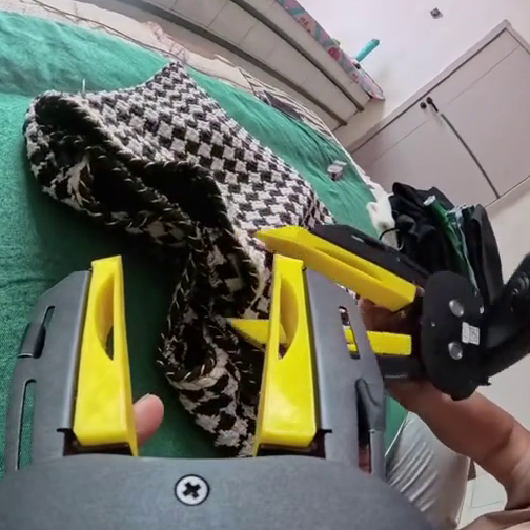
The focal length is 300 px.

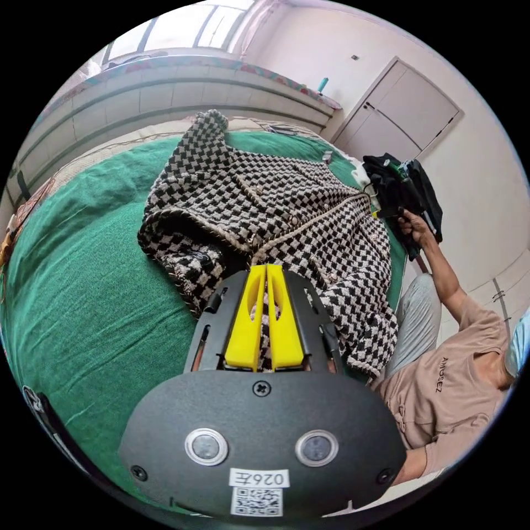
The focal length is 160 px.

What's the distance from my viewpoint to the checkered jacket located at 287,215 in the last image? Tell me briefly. About 30.8 cm from the camera.
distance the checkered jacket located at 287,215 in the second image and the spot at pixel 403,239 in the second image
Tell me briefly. Around 68.8 cm.
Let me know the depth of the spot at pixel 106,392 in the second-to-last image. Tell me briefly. Its depth is about 6.3 cm.
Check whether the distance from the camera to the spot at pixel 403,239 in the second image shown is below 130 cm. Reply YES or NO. YES.
